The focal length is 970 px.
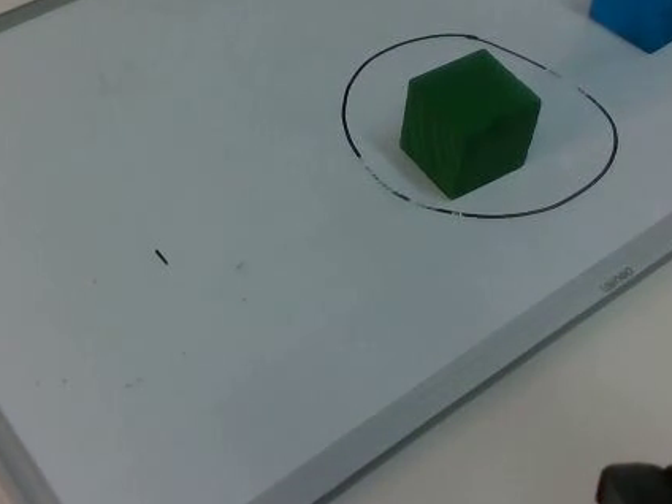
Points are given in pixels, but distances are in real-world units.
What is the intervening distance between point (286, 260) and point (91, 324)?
0.336 feet

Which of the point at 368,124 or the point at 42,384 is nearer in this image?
the point at 42,384

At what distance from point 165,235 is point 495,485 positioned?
0.686 feet

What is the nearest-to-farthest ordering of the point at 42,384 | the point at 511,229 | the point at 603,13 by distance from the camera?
the point at 42,384
the point at 511,229
the point at 603,13

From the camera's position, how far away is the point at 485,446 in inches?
16.95

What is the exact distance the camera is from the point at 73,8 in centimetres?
63.1

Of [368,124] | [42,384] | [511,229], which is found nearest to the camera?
[42,384]

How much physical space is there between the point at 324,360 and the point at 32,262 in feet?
0.526

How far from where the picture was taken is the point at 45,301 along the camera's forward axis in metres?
0.474

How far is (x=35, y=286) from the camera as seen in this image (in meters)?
0.481

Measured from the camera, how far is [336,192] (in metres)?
0.527

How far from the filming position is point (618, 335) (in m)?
0.473

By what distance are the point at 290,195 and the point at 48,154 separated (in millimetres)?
141

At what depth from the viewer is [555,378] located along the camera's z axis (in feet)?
1.495

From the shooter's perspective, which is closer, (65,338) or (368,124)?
(65,338)

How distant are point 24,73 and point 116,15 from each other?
7.6cm

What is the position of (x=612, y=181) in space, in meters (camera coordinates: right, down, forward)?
(0.148, -0.038, 0.537)

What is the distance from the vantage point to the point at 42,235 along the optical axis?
19.80 inches

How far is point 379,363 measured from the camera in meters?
0.455

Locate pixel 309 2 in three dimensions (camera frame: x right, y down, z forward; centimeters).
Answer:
(-1.7, -16.3, 63.8)

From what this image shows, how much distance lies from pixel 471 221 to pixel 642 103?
141 mm

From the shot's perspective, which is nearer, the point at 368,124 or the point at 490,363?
the point at 490,363

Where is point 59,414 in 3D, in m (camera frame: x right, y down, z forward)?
(-0.125, 0.073, 0.432)
